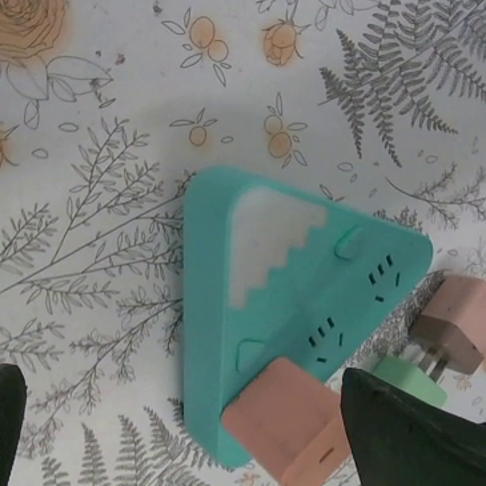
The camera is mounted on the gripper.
1. Putting the small green block at [408, 377] and the teal triangular power strip in a lunchbox without changing their sideways order in the image, on which side does the small green block at [408, 377] end up: right or left?
right
2. Would pushing the pink block at [462, 324] to the left, as seen from the camera, move it toward the salmon-pink plug?
yes
3. If the picture were rotated 90 degrees to the right, would the teal triangular power strip sit above or below the small green block at [408, 377]?
above
4. If you crop this photo a little at a time from the top edge, which of the salmon-pink plug or the pink block at [462, 324] gets cut off first?
the pink block
5. Consider two claims. First: the small green block at [408, 377] is farther from the lens than the salmon-pink plug. Second: the salmon-pink plug is farther from the lens than the small green block at [408, 377]. Which one is wrong, the second claim or the first claim?
the second claim
6. Which way in the image would the pink block at [462, 324] need to slide to cover the salmon-pink plug, right or left?
left
